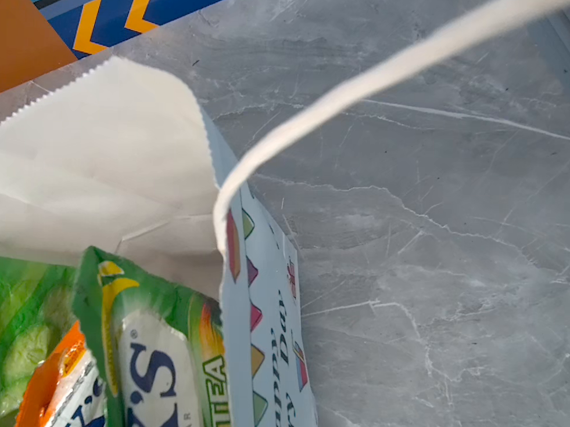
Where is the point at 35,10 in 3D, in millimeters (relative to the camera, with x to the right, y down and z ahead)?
(-326, -247, 482)

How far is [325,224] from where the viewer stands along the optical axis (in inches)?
15.47

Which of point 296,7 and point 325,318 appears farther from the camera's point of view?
point 296,7

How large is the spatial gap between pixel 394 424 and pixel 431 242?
150 mm

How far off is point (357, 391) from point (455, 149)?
23.1 cm

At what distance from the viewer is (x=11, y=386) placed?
18.9 centimetres

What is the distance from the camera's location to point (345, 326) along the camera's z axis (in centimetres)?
35.5

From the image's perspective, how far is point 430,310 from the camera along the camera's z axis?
35.2cm

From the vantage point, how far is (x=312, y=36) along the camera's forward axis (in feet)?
1.579

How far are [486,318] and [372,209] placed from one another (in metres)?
0.127

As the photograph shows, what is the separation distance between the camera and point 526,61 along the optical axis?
16.75 inches

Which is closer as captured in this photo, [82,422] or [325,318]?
[82,422]

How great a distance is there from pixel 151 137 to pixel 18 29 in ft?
1.662

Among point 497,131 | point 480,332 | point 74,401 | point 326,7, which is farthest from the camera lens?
point 326,7

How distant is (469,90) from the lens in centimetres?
42.3

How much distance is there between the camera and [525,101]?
0.410 metres

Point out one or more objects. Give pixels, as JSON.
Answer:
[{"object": "white cord handle", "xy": [414, 61]}]

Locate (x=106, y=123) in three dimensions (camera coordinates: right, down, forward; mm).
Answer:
(-66, -31, 137)
